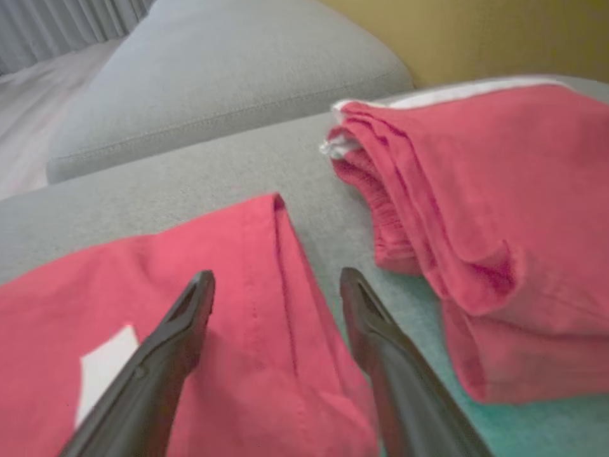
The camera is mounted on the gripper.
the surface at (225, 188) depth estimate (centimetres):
20.3
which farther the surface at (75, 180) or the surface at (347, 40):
surface at (347, 40)
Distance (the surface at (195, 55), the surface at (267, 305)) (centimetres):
52.0
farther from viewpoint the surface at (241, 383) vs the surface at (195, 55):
surface at (195, 55)
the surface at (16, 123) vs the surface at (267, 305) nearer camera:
surface at (267, 305)
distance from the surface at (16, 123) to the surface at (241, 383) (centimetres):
229.4
